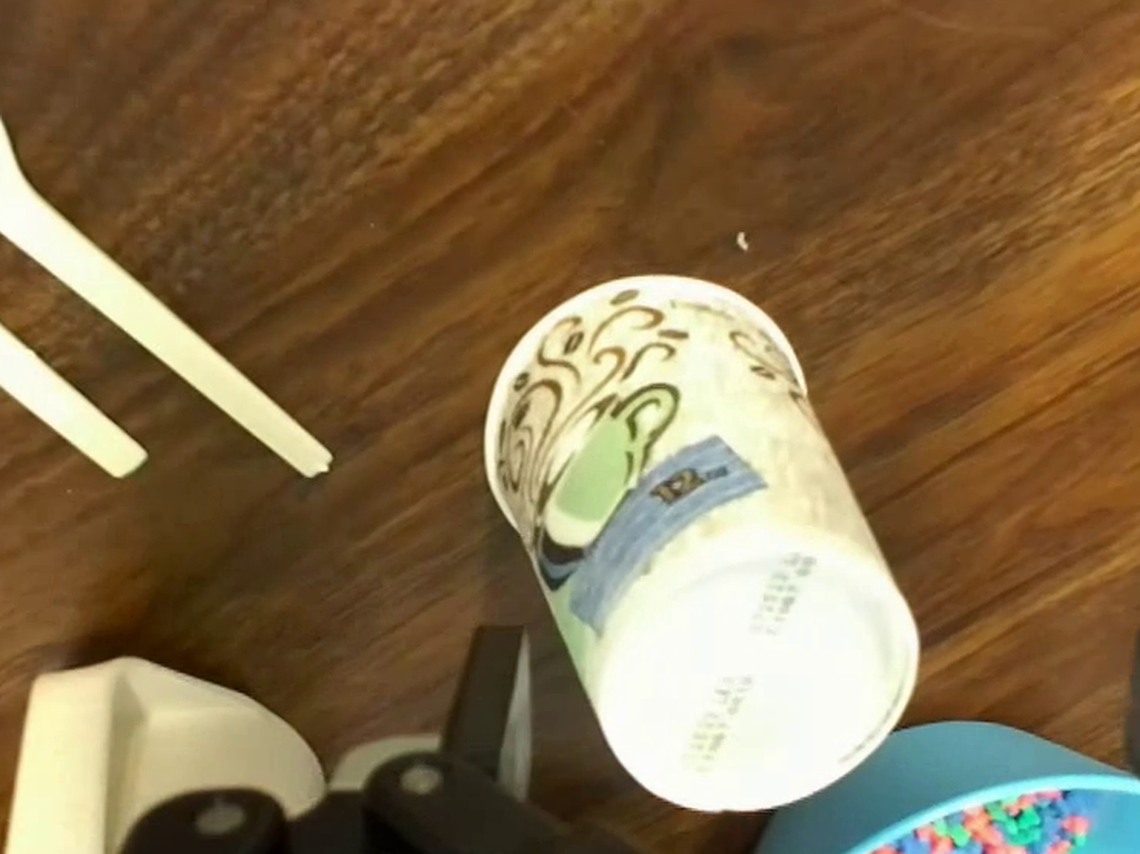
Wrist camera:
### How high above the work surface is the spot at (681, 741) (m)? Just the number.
0.111

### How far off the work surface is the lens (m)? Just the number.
0.272

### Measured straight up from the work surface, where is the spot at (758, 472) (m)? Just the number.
0.092

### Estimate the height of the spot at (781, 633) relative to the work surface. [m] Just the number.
0.112

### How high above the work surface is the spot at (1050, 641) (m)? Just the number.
0.000

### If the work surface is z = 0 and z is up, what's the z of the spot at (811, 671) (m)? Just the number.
0.112

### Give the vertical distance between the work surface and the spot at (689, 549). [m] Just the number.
0.108

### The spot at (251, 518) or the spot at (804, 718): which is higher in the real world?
spot at (804, 718)

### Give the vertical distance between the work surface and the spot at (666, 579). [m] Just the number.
0.109

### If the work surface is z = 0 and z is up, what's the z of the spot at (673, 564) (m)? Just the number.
0.108

